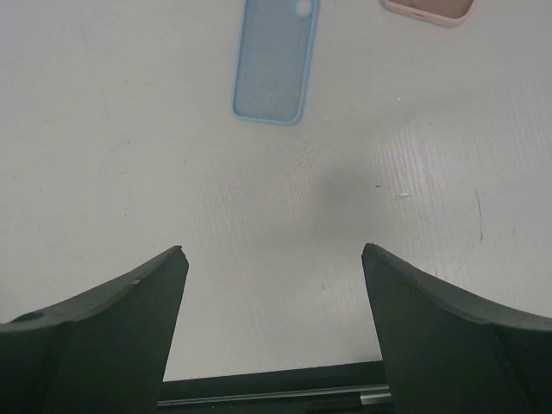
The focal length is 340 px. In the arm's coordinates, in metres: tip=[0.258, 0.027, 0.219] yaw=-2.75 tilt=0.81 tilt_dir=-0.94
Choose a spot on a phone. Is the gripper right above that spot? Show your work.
Phone: at (449, 13)
Going straight down, the gripper lands at: (325, 209)
Offset right in the image ~ 0.109 m
Offset up in the image ~ 0.177 m
Image right, in the arm's axes = (cos(yaw), sin(yaw)) = (cos(-2.75), sin(-2.75)) = (-0.924, -0.382)
Image up, in the arm's axes = (-sin(yaw), cos(yaw)) = (0.382, -0.924)
Move = offset right * image right + offset up * image up = 0.109 * (-0.924, -0.382) + 0.177 * (0.382, -0.924) = (-0.033, -0.205) m
Goal = tip + move = (0.258, 0.027) + (-0.033, -0.205) = (0.225, -0.178) m
Length of the move = sqrt((-0.033)**2 + (-0.205)**2) = 0.208 m
Lined up (within 0.02 m)? 0.208 >= 0.02, so no
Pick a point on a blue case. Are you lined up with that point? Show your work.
Blue case: at (277, 36)
Going straight down, the gripper lands at: (325, 209)
Offset right in the image ~ -0.050 m
Offset up in the image ~ 0.175 m
Image right, in the arm's axes = (cos(yaw), sin(yaw)) = (cos(-2.75), sin(-2.75)) = (-0.924, -0.382)
Image up, in the arm's axes = (-sin(yaw), cos(yaw)) = (0.382, -0.924)
Move = offset right * image right + offset up * image up = -0.050 * (-0.924, -0.382) + 0.175 * (0.382, -0.924) = (0.113, -0.143) m
Goal = tip + move = (0.258, 0.027) + (0.113, -0.143) = (0.371, -0.116) m
Length of the move = sqrt(0.113**2 + (-0.143)**2) = 0.182 m
Lined up (within 0.02 m)? 0.182 >= 0.02, so no
